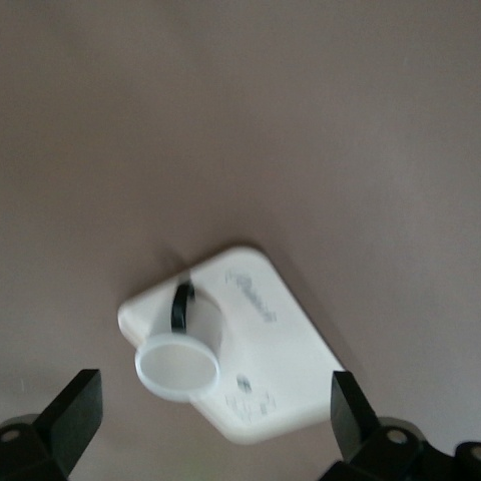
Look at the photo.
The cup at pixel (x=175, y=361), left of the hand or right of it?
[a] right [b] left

[b]

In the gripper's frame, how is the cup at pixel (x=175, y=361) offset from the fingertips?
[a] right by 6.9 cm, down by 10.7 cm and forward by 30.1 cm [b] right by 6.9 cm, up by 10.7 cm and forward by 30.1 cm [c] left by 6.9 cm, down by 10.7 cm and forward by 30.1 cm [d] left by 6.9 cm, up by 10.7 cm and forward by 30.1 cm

[c]

